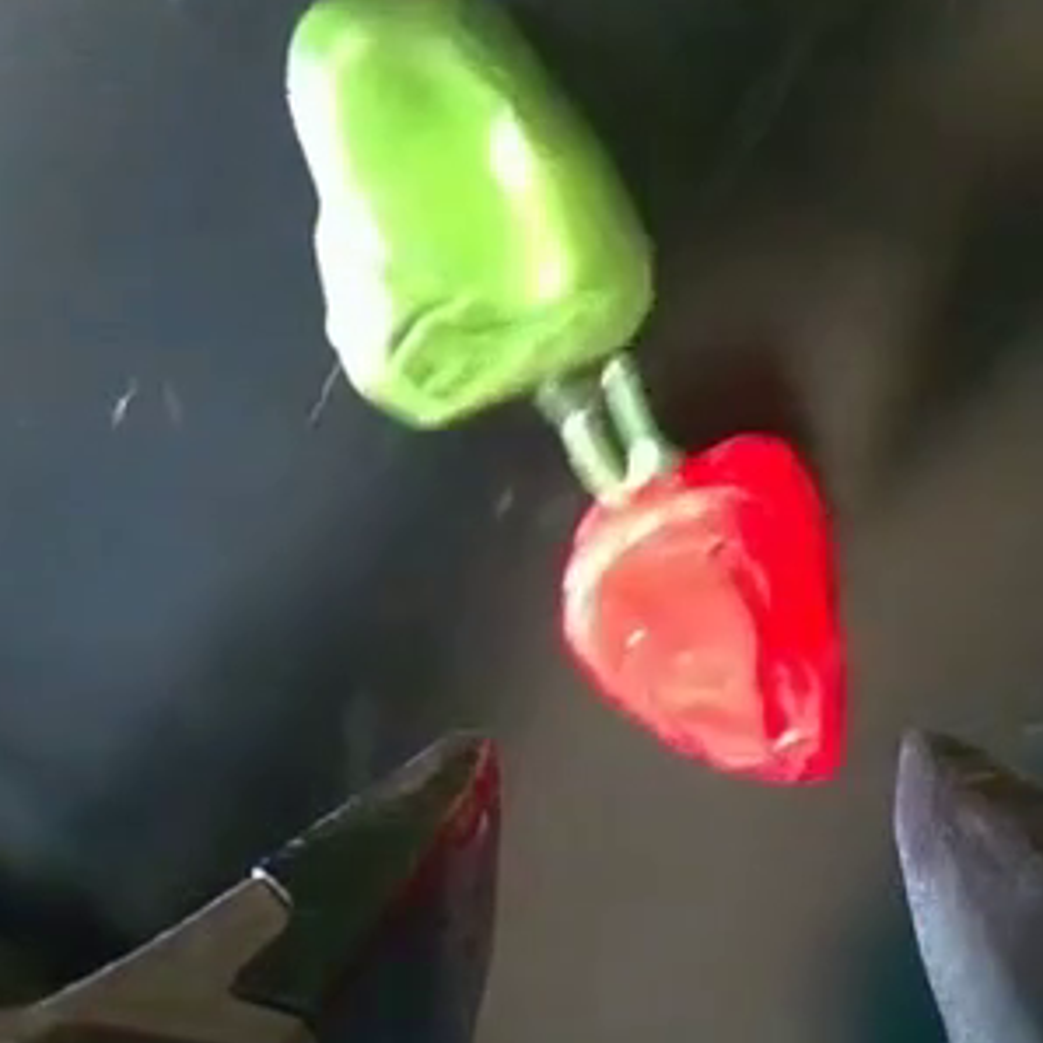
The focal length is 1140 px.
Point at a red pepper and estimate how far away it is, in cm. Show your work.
Location: (698, 572)
Opposite edges: (681, 464), (720, 766)
Apparent span = sqrt((720 - 681)^2 + (766 - 464)^2) = 305 px
Real span ≈ 3.2 cm
Depth = focal length * real span / apparent span = 1140 * 3.2 / 305 = 12.0 cm
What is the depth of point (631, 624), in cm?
11.3
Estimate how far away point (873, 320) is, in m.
0.119
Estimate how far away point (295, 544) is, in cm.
14.3
